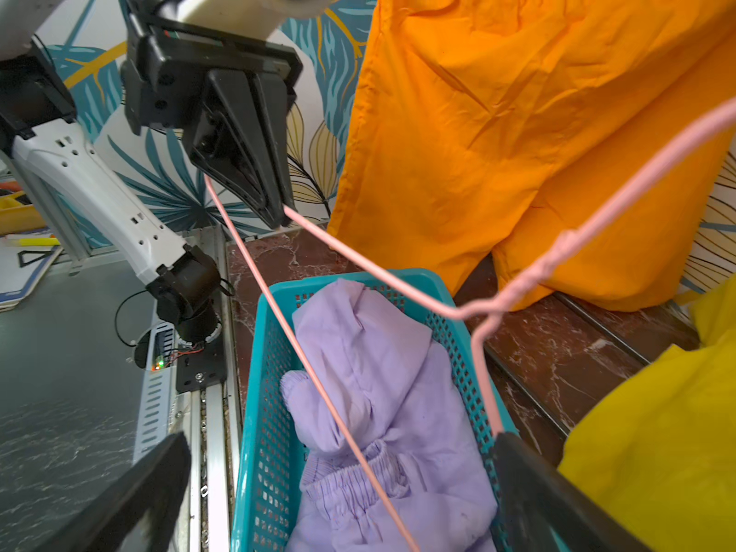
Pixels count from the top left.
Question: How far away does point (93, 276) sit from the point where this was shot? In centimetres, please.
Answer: About 57.8 cm

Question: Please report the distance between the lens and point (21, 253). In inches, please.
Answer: About 23.9 in

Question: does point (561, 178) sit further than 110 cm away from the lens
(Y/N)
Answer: N

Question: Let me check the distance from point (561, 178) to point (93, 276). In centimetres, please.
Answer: About 85.8 cm

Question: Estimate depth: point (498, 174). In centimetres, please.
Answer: About 50.2 cm

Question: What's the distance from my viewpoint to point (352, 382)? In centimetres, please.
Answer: About 38.0 cm

